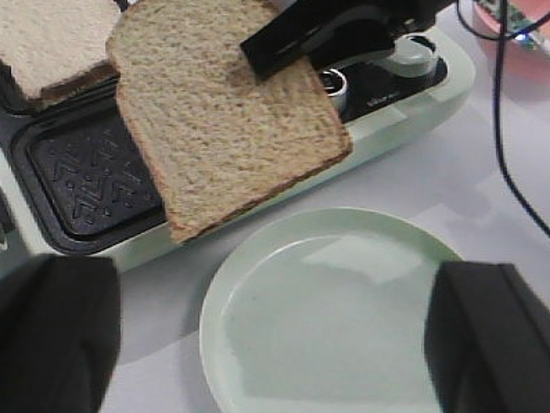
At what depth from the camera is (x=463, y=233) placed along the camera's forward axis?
0.493 m

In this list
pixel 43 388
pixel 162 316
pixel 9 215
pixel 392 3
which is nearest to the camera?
pixel 43 388

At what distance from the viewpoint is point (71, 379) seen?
0.287 feet

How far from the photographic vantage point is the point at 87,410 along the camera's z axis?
3.86 inches

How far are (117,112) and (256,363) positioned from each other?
0.201 meters

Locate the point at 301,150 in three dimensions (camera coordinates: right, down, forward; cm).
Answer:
(1.3, -2.9, 34.4)

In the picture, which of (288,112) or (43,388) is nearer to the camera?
(43,388)

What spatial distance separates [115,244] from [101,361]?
0.310 m

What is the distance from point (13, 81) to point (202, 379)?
24.5 cm

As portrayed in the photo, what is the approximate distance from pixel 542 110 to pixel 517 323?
0.528 m

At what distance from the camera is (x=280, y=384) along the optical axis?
1.352 ft

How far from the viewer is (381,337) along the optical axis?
1.423 feet

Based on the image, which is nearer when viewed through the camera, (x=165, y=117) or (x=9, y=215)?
(x=165, y=117)

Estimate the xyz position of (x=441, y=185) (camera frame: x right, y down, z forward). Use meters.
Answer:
(0.128, -0.017, 0.522)

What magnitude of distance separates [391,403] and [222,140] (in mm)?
185

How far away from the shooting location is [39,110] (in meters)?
0.473

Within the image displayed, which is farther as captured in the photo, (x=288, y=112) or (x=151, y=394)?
(x=151, y=394)

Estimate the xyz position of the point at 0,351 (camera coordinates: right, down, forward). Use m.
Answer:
(-0.034, 0.018, 0.088)

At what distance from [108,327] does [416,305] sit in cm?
36.4

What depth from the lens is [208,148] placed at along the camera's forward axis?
1.155 ft

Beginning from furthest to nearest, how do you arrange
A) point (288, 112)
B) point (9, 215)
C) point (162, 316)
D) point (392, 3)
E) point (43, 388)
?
point (162, 316) > point (9, 215) > point (288, 112) > point (392, 3) > point (43, 388)

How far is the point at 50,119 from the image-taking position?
0.473 meters

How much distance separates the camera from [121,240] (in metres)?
0.408
